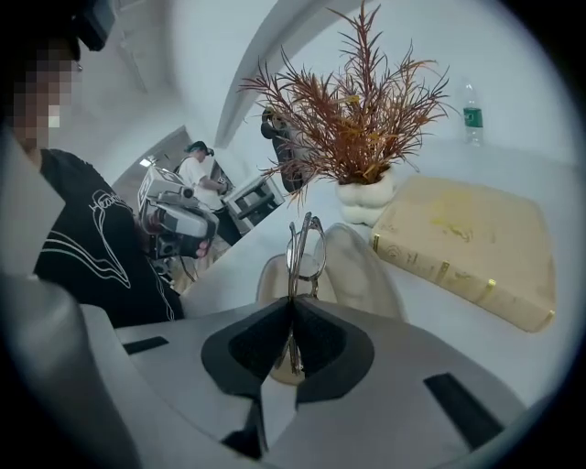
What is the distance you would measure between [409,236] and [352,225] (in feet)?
0.395

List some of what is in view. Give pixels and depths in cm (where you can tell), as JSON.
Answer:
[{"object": "pale yellow book", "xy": [467, 252]}, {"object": "white knobbly vase", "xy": [367, 198], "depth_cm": 17.5}, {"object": "thin gold wire-rimmed glasses", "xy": [306, 250]}, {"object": "open beige clamshell glasses case", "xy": [360, 268]}, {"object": "dried reddish plant", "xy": [352, 119], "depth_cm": 11.2}]

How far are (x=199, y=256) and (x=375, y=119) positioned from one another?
12.31 inches

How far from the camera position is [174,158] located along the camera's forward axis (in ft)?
6.488

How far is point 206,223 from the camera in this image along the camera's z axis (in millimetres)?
164

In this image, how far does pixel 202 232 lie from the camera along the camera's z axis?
161 mm

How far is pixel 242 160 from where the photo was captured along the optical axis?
1.817 meters

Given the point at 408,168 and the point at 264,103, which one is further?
the point at 264,103

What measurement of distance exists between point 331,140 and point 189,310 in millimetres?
460

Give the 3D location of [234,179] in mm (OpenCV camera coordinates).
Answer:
(-1173, -1047, 2569)

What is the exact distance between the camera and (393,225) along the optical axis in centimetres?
14.1

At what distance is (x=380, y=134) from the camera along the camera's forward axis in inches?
4.40

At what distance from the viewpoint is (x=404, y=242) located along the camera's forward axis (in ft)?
0.399

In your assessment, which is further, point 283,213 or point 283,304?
point 283,213

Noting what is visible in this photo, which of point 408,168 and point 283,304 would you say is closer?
point 283,304

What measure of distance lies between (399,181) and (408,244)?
0.239 metres

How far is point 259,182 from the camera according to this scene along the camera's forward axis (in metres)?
1.192

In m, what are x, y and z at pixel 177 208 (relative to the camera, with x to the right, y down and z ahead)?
(-0.173, -0.035, 0.170)
